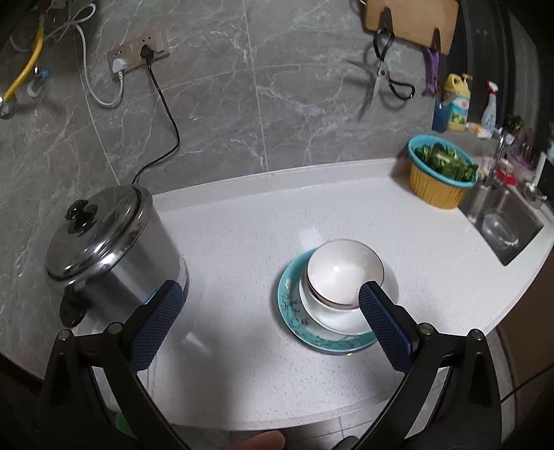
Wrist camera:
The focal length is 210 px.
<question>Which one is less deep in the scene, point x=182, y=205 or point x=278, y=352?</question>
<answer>Point x=278, y=352</answer>
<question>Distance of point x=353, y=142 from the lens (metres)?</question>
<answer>0.604 m</answer>
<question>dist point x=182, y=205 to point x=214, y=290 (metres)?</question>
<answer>0.346 m</answer>
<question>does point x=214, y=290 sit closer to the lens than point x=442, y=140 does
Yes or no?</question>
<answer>Yes</answer>
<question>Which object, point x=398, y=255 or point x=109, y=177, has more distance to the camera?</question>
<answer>Point x=109, y=177</answer>
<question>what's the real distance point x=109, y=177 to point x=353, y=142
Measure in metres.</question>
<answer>0.786 m</answer>
